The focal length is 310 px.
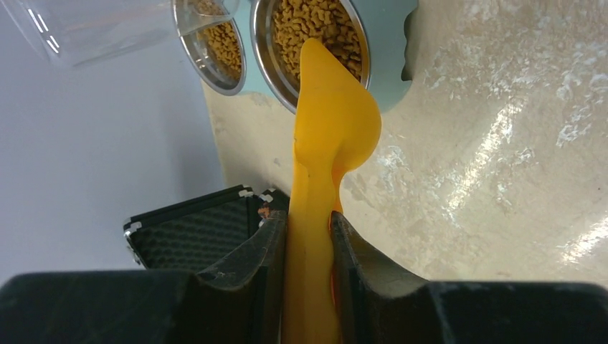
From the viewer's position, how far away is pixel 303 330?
103mm

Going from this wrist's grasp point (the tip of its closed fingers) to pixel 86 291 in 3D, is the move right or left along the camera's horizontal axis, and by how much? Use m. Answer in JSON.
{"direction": "left", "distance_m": 0.021}

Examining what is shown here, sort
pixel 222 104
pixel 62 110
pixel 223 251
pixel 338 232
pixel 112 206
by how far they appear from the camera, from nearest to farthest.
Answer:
pixel 338 232 → pixel 62 110 → pixel 222 104 → pixel 112 206 → pixel 223 251

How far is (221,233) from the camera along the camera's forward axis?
1.980 feet

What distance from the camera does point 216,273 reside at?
0.237 ft

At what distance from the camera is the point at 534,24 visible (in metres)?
0.197

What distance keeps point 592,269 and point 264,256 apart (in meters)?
0.307

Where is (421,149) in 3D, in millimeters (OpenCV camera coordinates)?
(110, -27, 306)

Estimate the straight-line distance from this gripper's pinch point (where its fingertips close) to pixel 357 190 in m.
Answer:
0.268

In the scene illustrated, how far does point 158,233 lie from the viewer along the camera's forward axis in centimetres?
49.6

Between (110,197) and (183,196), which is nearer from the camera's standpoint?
(110,197)

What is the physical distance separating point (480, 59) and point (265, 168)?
0.381 meters

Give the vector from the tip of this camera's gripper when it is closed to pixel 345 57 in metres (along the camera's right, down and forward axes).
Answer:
(0.031, -0.124, 0.108)

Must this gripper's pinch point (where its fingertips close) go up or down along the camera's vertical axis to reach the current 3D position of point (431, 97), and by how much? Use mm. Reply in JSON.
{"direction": "up", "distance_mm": 95}

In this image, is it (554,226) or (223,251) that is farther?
(223,251)

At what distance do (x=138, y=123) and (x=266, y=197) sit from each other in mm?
244

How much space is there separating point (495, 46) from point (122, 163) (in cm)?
55.2

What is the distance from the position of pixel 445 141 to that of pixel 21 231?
60.3 cm

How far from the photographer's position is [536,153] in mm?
237

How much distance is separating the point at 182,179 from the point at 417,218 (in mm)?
488

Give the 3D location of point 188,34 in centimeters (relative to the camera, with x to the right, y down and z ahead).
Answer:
(-15.2, -17.7, 38.7)

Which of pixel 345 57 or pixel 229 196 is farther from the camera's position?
pixel 229 196

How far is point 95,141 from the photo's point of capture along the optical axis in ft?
1.561

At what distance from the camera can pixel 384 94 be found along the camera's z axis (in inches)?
10.49

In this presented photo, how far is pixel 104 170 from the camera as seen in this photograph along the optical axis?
51.2 cm

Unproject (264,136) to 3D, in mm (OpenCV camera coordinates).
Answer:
(-70, -62, 487)

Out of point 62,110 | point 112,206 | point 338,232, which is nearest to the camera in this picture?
point 338,232
